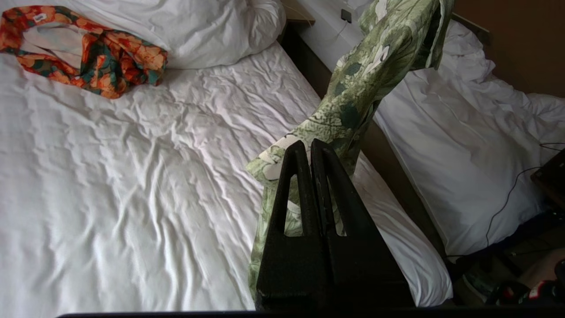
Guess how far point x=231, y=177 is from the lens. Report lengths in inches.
Approx. 32.1 inches

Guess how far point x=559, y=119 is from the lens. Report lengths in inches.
Approx. 61.6 inches

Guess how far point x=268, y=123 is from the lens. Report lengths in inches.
Approx. 39.0 inches

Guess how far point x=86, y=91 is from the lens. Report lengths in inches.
Approx. 33.2 inches

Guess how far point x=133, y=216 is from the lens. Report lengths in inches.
Approx. 26.1 inches

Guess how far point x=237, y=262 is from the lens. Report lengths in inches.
Approx. 26.4 inches

